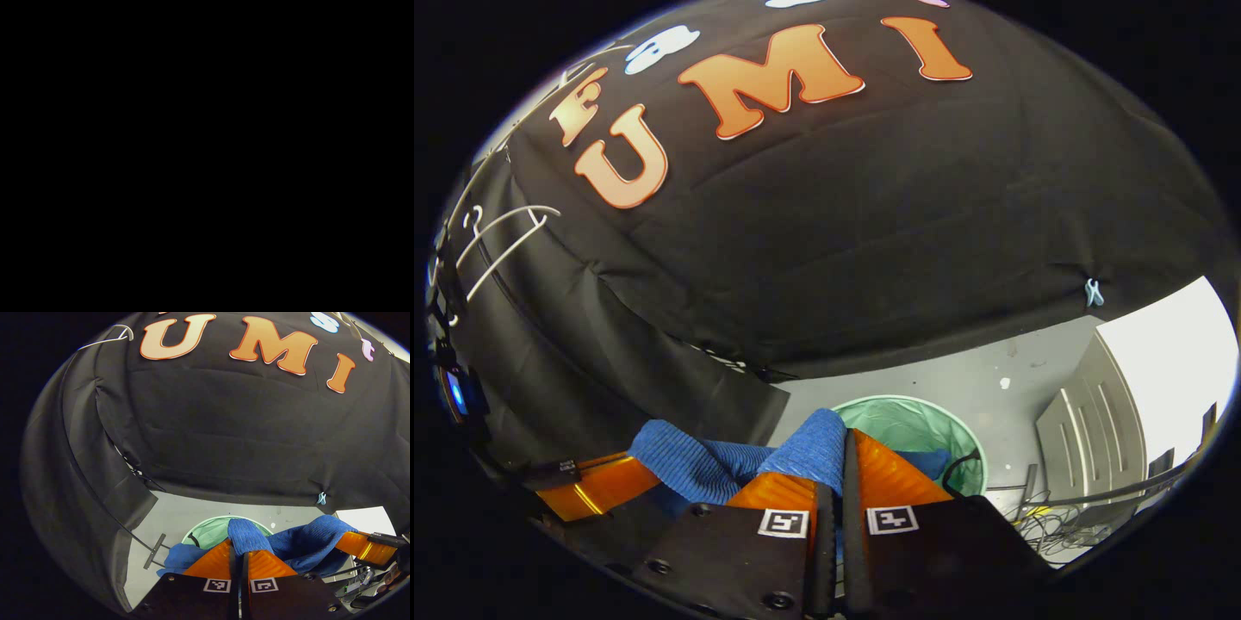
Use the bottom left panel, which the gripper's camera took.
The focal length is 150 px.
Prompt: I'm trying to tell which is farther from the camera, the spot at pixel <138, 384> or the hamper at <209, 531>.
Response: The spot at pixel <138, 384>

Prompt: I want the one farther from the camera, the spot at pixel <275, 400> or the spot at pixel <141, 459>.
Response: The spot at pixel <141, 459>

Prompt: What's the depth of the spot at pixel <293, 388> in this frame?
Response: 48.7 centimetres

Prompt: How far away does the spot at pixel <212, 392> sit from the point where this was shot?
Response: 60.6 centimetres

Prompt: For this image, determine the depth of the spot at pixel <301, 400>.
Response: 51.1 centimetres

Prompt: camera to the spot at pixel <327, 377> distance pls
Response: 37.3 centimetres

